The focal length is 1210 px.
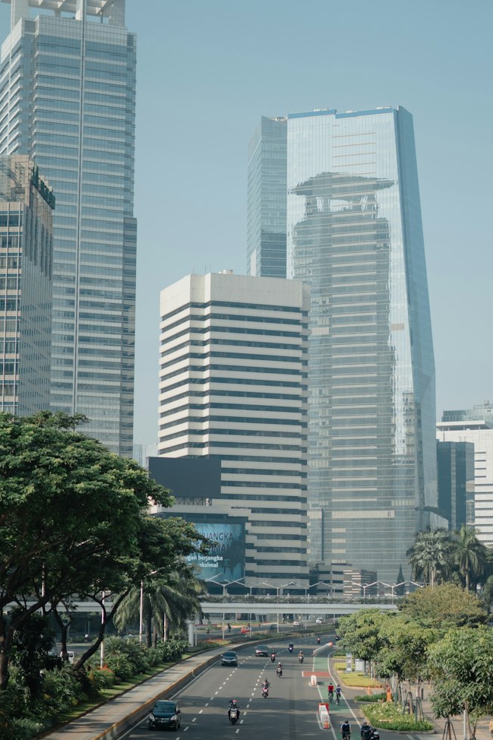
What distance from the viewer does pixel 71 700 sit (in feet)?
213

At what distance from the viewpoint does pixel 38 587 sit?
209ft

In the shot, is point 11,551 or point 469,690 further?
point 11,551

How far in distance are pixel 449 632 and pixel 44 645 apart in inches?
987

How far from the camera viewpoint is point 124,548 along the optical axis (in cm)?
5306

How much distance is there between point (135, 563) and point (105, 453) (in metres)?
16.3

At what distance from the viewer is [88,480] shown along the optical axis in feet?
150

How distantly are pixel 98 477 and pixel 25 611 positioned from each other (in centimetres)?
1496

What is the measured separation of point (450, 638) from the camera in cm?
4209

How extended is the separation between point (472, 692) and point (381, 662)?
3116 centimetres

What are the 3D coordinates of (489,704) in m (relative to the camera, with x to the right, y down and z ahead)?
(7.80, 10.75, 38.33)

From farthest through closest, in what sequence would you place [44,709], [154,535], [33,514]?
[154,535]
[44,709]
[33,514]

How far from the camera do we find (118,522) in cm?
4894

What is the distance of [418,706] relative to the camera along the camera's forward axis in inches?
2595

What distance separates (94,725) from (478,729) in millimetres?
20131

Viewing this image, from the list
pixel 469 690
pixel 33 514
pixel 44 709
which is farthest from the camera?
pixel 44 709

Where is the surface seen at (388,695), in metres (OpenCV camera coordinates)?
(8.48, 19.44, 71.40)

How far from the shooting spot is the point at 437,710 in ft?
138

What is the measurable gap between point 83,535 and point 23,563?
2.87 metres

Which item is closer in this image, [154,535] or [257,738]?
[257,738]

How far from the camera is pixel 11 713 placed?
5213cm

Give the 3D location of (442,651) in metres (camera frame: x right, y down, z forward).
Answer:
(6.73, 9.67, 41.07)
